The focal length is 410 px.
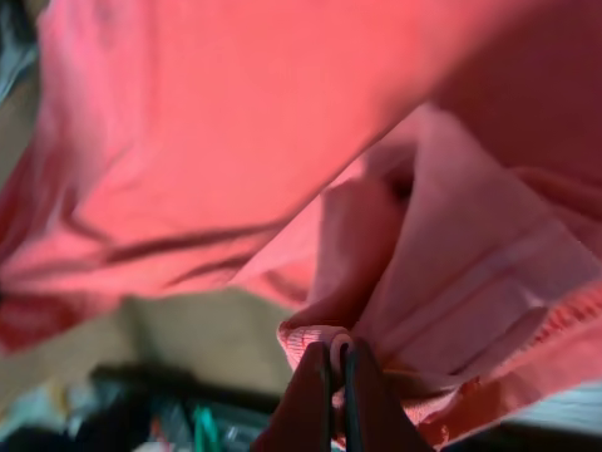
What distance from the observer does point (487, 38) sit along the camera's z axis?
0.543ft

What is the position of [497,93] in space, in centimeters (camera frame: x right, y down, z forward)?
(8.6, -5.8, 17.0)

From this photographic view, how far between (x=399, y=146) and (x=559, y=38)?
0.250 ft

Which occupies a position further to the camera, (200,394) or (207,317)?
(200,394)

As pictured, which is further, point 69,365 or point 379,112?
point 69,365

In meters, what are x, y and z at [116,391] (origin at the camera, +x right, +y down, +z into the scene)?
(-0.236, 0.212, 0.544)

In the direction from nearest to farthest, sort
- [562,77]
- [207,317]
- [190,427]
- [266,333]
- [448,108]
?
[562,77], [448,108], [266,333], [207,317], [190,427]

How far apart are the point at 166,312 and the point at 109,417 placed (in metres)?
0.163

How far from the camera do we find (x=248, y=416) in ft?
1.179

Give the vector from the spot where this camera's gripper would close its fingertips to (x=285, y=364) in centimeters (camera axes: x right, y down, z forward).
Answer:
(-2.0, 7.8, 23.8)

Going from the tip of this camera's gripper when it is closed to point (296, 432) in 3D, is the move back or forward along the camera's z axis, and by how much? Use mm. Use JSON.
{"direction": "back", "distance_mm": 37}

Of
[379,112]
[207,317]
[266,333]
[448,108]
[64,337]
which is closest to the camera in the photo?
[448,108]

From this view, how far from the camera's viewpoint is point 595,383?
17.5cm

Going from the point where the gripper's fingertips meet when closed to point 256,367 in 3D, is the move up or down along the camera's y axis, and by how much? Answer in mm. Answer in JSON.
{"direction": "down", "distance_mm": 89}

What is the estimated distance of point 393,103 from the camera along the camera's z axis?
20.3 cm

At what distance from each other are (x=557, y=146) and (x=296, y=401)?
0.510 feet

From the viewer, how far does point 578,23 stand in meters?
0.143

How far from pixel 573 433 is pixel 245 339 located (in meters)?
0.251

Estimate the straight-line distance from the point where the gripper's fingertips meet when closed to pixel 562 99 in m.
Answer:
0.143

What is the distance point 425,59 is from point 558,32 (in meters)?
0.056

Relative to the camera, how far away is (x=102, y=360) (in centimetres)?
64.1

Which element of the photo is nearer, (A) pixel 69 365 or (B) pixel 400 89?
(B) pixel 400 89

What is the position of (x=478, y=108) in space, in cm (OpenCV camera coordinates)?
(8.1, -5.3, 17.7)

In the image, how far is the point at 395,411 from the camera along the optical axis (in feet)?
0.202

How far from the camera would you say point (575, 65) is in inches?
5.85

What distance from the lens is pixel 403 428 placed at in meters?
0.057
